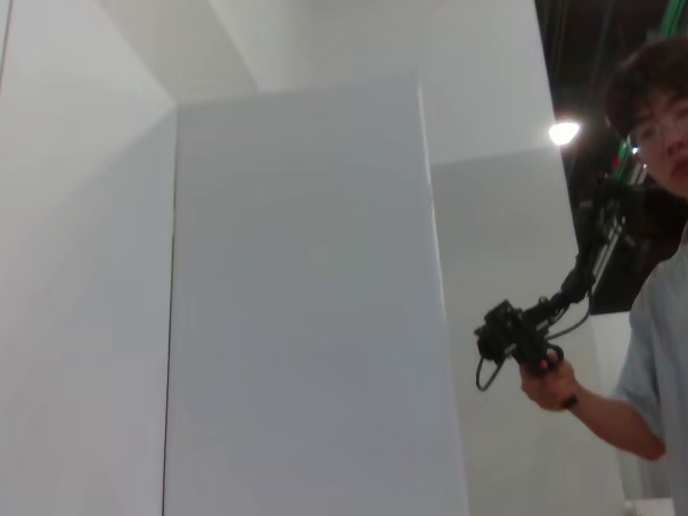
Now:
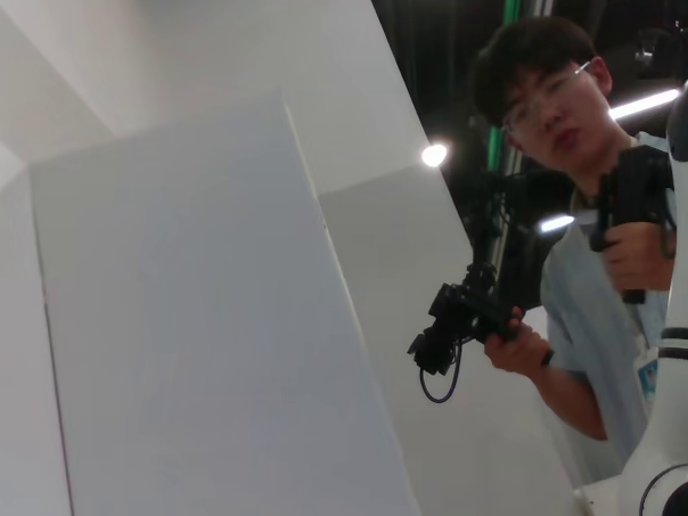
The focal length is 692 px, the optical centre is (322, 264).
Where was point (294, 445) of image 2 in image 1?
[364, 406]
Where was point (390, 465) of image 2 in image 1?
[447, 444]
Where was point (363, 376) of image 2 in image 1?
[439, 359]
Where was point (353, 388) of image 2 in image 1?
[427, 368]
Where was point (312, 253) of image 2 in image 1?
[415, 235]
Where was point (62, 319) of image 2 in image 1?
[184, 250]
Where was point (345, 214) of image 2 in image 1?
[456, 187]
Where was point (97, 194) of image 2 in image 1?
[232, 143]
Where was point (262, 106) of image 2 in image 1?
[396, 85]
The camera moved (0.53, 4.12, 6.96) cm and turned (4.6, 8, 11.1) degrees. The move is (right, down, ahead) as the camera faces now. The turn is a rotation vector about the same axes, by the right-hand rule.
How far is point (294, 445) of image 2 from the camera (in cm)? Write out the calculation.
Match in image 1: (364, 406)
Lens distortion: small
With the camera's turn undone = (364, 406) rotated by (-4.6, -8, -11.1) degrees = (300, 463)
Shift in y = 463 - 445 = 18 px
Pixels from centre = 463 - 264 = 199 px
Depth = (focal length * move down - pixels from centre * move ahead) / shift = (692 * 4.12 - 199 * 6.96) / 18 = (2851.04 - 1385.04) / 18 = 1466 / 18 = 81.4 cm
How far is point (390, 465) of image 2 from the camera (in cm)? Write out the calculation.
Match in image 1: (447, 444)
Lens distortion: small
With the camera's turn undone = (447, 444) rotated by (-4.6, -8, -11.1) degrees = (389, 482)
Shift in y = 482 - 465 = 17 px
Pixels from centre = 482 - 264 = 218 px
Depth = (focal length * move down - pixels from centre * move ahead) / shift = (692 * 4.12 - 218 * 6.96) / 17 = (2851.04 - 1517.28) / 17 = 1333.76 / 17 = 78.5 cm
